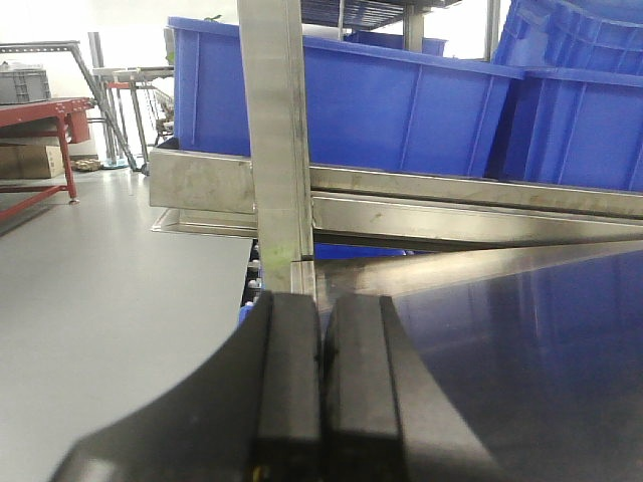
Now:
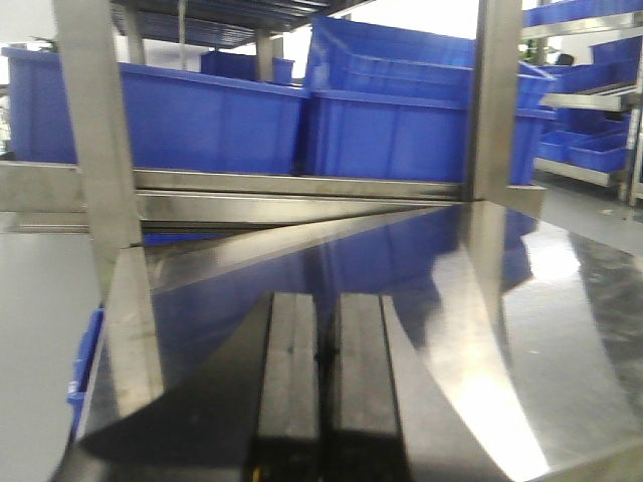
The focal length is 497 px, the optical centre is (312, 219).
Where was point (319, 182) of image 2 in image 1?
[535, 191]
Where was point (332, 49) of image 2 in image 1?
[556, 15]
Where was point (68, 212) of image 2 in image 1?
[232, 212]
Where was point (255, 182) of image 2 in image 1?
[451, 186]
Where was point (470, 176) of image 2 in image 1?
out of view
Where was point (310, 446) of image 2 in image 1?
on the gripper
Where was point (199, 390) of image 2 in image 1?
on the gripper
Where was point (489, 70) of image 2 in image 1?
out of view
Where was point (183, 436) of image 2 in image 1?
on the gripper
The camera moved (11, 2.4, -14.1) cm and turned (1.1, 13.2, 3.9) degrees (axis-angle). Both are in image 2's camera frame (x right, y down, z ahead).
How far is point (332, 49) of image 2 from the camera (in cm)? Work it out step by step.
In image 1: (556, 15)
Lens distortion: small
Without the rotation = (556, 15) rotated by (-1.1, -13.2, -3.9) degrees = (413, 30)
Shift in x = 413 - 332 = 81 px
Pixels from centre = 413 - 312 = 101 px
Depth = (focal length × move right - pixels from centre × move ahead) / shift = (497 × 11 - 101 × (-14.1)) / 81 = (5467 - (-1424.1)) / 81 = 6891.1 / 81 = 85.1 cm
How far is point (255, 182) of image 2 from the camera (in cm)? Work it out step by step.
In image 1: (451, 186)
Lens distortion: small
Without the rotation = (451, 186) rotated by (-1.1, -13.2, -3.9) degrees = (331, 191)
Shift in x = 331 - 255 = 76 px
Pixels from centre = 331 - 312 = 19 px
Depth = (focal length × move right - pixels from centre × move ahead) / shift = (497 × 11 - 19 × (-14.1)) / 76 = (5467 - (-267.9)) / 76 = 5734.9 / 76 = 75.5 cm
